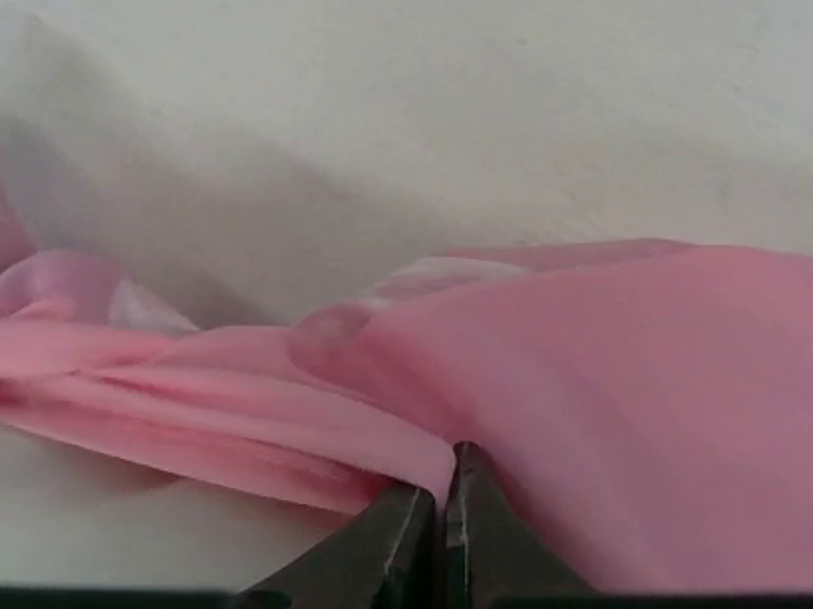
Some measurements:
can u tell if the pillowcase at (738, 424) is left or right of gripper Right.
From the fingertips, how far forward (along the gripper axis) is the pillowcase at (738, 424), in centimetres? 3.6 cm.
